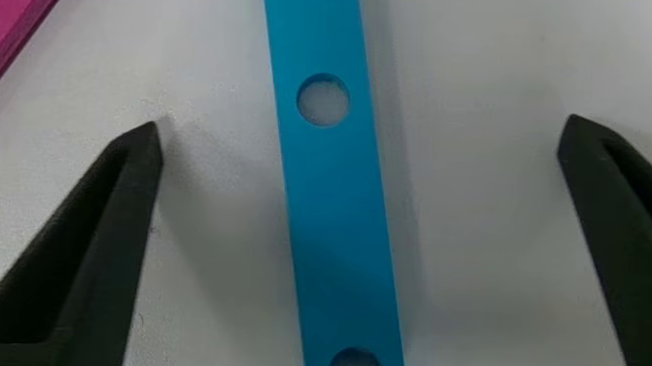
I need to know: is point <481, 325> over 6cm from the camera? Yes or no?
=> yes
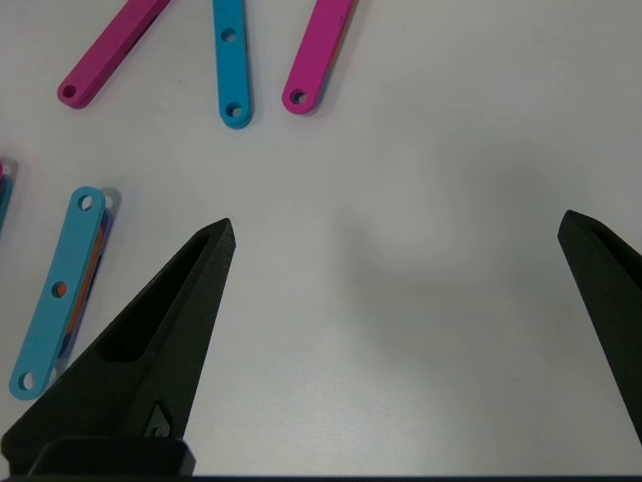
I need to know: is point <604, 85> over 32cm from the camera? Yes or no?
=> no
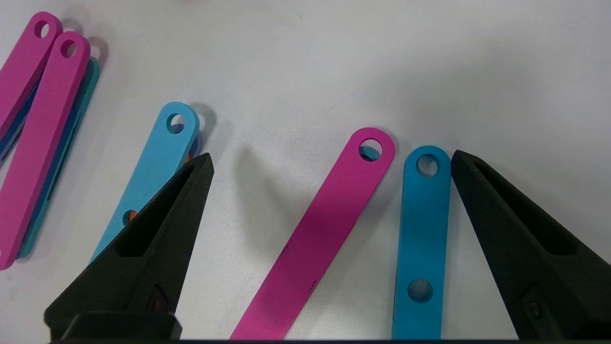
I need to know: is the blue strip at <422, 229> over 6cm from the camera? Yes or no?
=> yes
